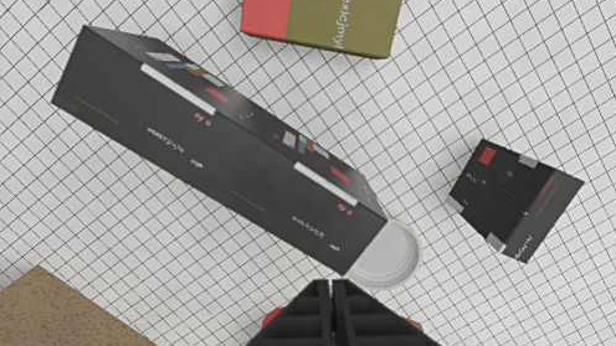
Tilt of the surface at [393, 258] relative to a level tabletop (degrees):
1
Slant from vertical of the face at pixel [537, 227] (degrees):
90
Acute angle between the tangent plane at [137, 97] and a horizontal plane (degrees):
0
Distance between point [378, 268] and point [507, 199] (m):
0.107
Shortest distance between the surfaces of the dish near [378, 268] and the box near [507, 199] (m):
0.028
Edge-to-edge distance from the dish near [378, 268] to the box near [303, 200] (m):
0.013
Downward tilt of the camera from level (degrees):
74
